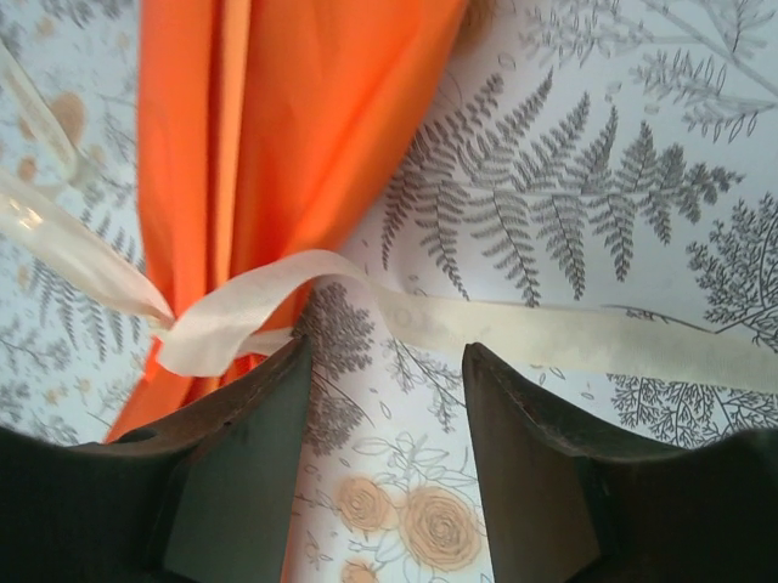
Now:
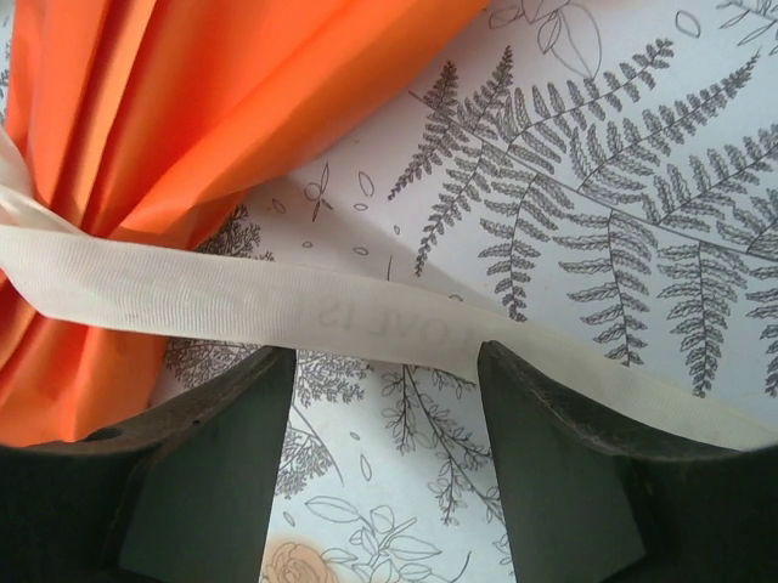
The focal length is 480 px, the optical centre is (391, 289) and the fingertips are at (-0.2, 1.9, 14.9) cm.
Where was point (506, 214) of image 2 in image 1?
[430, 212]
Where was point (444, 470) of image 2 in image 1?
[436, 396]
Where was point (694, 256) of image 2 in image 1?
[551, 206]
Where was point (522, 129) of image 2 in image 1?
[425, 154]
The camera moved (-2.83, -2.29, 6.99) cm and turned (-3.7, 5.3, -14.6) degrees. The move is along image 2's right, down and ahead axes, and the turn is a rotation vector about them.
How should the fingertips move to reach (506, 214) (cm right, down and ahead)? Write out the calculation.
In image 1: (430, 212)
Lens distortion: small
Corrected for the turn = (430, 212) rotated by (3.7, -5.3, 14.6) degrees = (408, 187)
Parallax in x = 408 − 506 = -98 px
Pixels from centre = 408 − 391 = 17 px
Depth = (focal length × move right − pixels from centre × move ahead) / parallax = (480 × (-2.83) − 17 × 6.99) / (-98) = (-1358.4 − 118.83) / (-98) = -1477.23 / (-98) = 15.1 cm
Right of the camera = (x − centre x) × depth / focal length = (506 − 391) × 15.1 / 480 = 3.6 cm
Down from the camera = (y − centre y) × depth / focal length = (214 − 289) × 15.1 / 480 = -2.4 cm
Offset = (right, down, depth) − fingertips = (3.6, -2.4, 15.1) − (-0.2, 1.9, 14.9) = (3.8, -4.3, 0.2) cm
Would closing now pinch that exact spot? no
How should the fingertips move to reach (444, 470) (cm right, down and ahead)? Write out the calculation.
In image 1: (436, 396)
Lens distortion: small
Corrected for the turn = (436, 396) rotated by (3.7, -5.3, 14.6) degrees = (368, 366)
Parallax in y = 366 − 470 = -104 px
Pixels from centre = 366 − 289 = 77 px
Depth = (focal length × move down − pixels from centre × move ahead) / parallax = (480 × (-2.29) − 77 × 6.99) / (-104) = (-1099.2 − 538.23) / (-104) = -1637.43 / (-104) = 15.7 cm
Right of the camera = (x − centre x) × depth / focal length = (444 − 391) × 15.7 / 480 = 1.7 cm
Down from the camera = (y − centre y) × depth / focal length = (470 − 289) × 15.7 / 480 = 5.9 cm
Offset = (right, down, depth) − fingertips = (1.7, 5.9, 15.7) − (-0.2, 1.9, 14.9) = (1.9, 4.0, 0.8) cm
Would closing now pinch that exact spot? no
